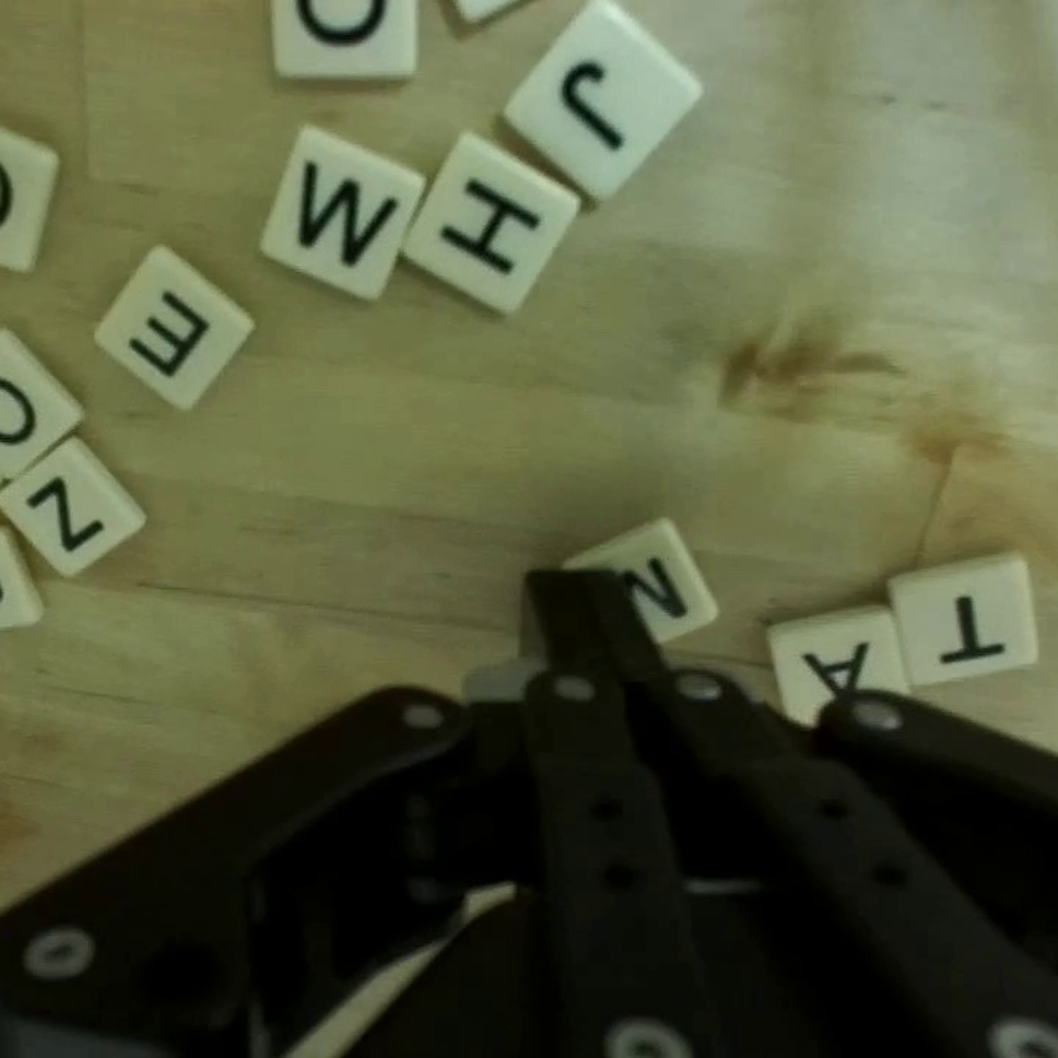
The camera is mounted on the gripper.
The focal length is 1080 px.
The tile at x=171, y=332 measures 0.018 m across.
